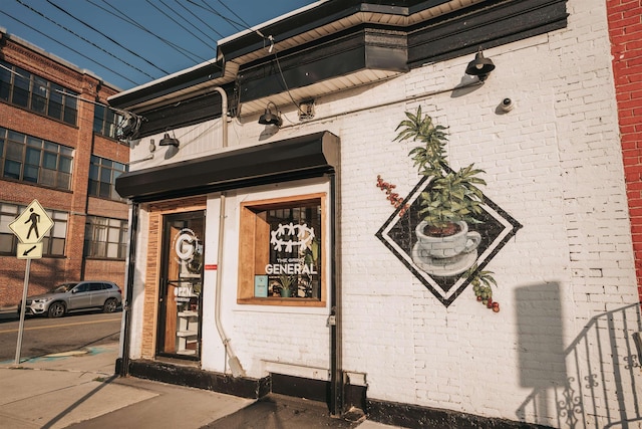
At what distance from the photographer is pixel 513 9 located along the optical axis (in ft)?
15.7

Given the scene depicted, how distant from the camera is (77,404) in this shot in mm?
5613

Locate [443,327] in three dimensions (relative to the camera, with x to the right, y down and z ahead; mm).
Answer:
(1416, 1295, 4742)

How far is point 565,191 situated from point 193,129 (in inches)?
238

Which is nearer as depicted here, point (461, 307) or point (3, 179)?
point (461, 307)

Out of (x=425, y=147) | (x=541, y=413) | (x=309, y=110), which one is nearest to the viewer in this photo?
(x=541, y=413)

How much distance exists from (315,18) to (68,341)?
1090cm

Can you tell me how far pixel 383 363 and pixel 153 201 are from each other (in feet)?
16.9

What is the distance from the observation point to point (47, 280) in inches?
869

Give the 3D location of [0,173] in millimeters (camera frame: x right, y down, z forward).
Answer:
(-16127, -2069, 20703)

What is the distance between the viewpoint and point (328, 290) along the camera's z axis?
5633 millimetres

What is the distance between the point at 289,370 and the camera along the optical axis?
583 cm

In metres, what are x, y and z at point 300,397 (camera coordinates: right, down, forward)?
(-0.28, 2.52, 5.69)

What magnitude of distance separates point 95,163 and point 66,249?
5.88 m

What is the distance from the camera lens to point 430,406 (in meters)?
4.71

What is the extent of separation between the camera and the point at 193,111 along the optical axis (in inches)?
299

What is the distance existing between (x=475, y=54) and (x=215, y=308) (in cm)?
510

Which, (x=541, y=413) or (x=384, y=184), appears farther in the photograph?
(x=384, y=184)

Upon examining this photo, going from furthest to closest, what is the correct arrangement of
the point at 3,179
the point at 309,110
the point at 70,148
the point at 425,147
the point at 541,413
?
the point at 70,148 → the point at 3,179 → the point at 309,110 → the point at 425,147 → the point at 541,413

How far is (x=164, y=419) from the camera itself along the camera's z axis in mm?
5117

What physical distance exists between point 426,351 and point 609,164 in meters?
2.75

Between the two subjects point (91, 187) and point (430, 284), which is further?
point (91, 187)

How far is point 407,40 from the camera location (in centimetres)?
549
